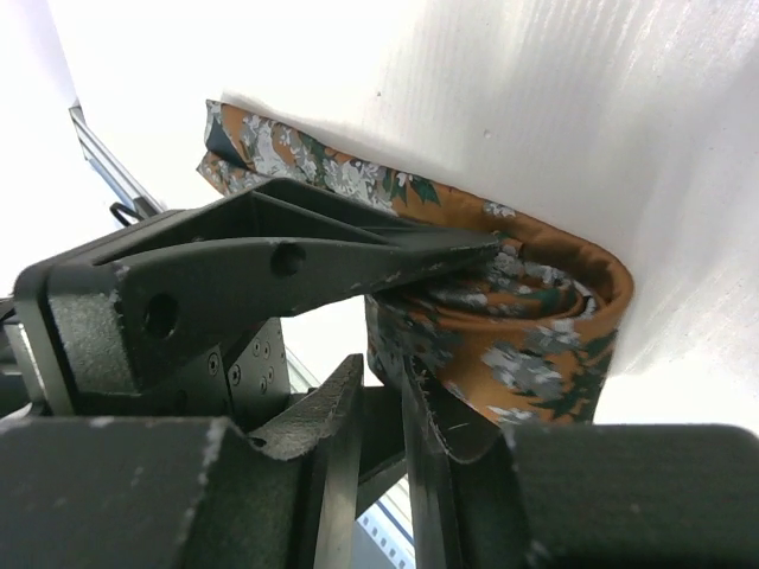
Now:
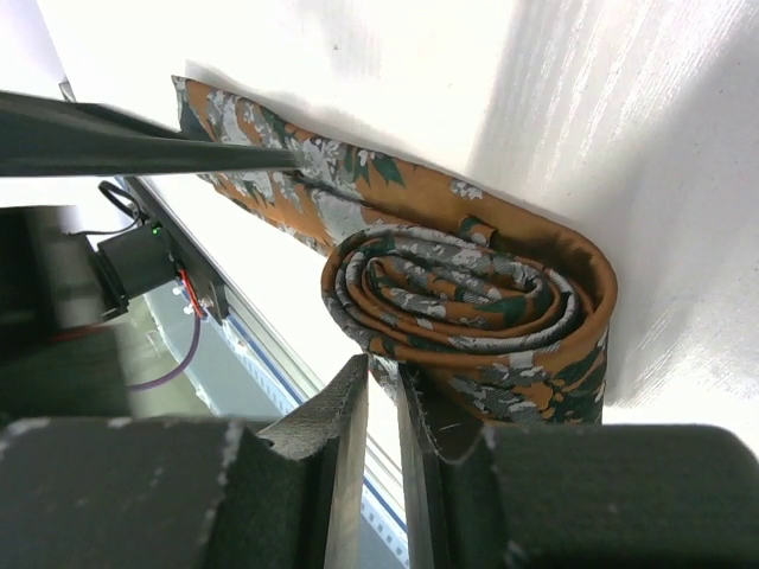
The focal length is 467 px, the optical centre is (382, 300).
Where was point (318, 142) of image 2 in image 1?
[358, 164]
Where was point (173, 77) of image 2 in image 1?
[208, 101]
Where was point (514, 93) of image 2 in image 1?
[549, 123]
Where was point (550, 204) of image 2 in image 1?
[577, 214]
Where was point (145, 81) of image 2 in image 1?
[177, 105]
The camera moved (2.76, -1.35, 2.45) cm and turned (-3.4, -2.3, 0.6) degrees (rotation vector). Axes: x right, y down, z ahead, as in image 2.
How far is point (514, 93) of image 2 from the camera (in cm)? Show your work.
Match in image 1: (549, 123)
Lens distortion: small
Without the rotation = (549, 123) rotated by (3.4, 2.3, -0.6) degrees = (573, 86)
Parallax in x = 573 - 514 = 59 px
Pixels from centre = 573 - 382 = 191 px
Depth = (focal length * move right - pixels from centre * move ahead) / parallax = (467 * 2.76 - 191 * 2.45) / 59 = (1288.92 - 467.95) / 59 = 820.97 / 59 = 13.9 cm
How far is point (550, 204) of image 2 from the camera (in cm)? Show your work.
Match in image 1: (577, 214)
Lens distortion: small
Without the rotation = (577, 214) rotated by (3.4, 2.3, -0.6) degrees = (601, 181)
Parallax in x = 601 - 550 = 51 px
Pixels from centre = 601 - 382 = 219 px
Depth = (focal length * move right - pixels from centre * move ahead) / parallax = (467 * 2.76 - 219 * 2.45) / 51 = (1288.92 - 536.55) / 51 = 752.37 / 51 = 14.8 cm
